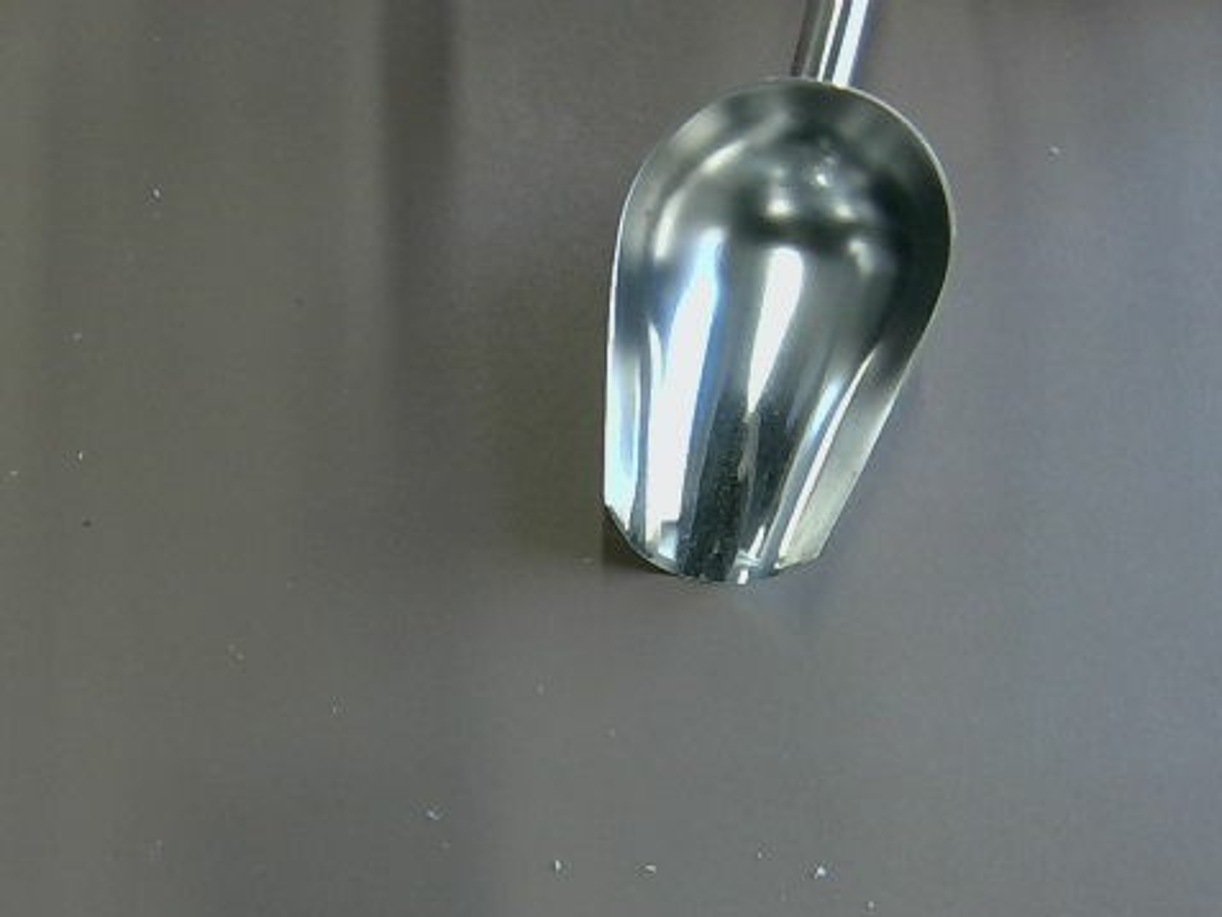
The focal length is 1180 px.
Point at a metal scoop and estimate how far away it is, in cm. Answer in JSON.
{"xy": [785, 244], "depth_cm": 36.4}
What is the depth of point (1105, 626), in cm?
36.5
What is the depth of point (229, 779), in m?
0.39
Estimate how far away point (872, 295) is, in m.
0.36
